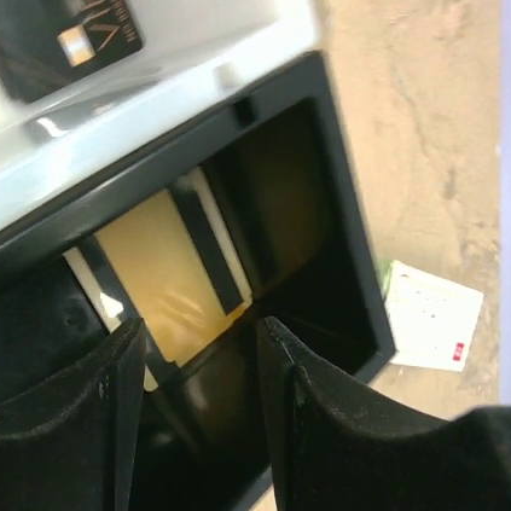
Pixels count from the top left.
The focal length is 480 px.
Input: What direction, left or right, puts the gripper in line with the black card at pixel [58, 29]?
Output: left
Input: How far does the camera sit from the black card at pixel [58, 29]? Use cm. Leave out the unit.
Output: 16.0
